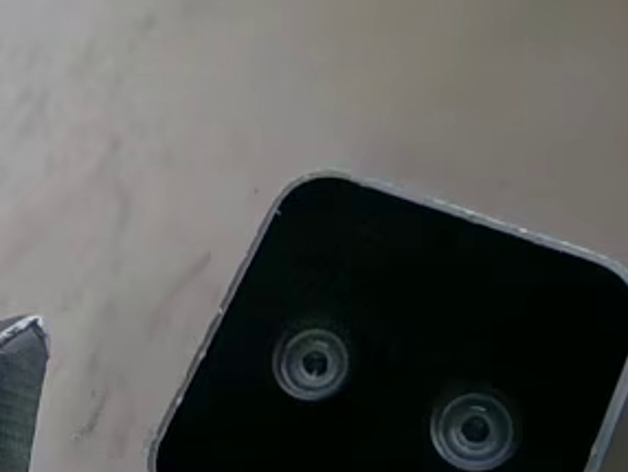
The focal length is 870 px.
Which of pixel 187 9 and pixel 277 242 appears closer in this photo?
pixel 277 242

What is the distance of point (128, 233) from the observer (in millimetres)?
134

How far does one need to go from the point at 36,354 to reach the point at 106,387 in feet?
0.096

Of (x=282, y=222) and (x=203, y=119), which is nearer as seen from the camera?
(x=282, y=222)

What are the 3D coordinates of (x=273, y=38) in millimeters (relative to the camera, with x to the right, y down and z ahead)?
(-7, -32, 142)

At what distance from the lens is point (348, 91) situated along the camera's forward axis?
13.4 centimetres

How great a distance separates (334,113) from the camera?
133 mm

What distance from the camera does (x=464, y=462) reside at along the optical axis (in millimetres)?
93

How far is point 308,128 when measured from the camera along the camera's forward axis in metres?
0.133

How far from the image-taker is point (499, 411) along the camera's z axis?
0.095 metres

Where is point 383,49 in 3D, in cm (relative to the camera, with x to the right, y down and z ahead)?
(1.0, -2.9, 13.5)

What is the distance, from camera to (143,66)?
0.146m

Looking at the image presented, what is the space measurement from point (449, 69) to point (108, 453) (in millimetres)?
74

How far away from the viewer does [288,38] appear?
141 mm

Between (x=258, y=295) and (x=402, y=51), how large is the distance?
0.050m

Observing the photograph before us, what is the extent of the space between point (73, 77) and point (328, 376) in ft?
0.258

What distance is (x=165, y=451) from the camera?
0.327 feet

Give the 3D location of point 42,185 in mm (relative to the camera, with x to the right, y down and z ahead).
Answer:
(-45, -8, 141)

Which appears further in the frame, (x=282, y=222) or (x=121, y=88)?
(x=121, y=88)
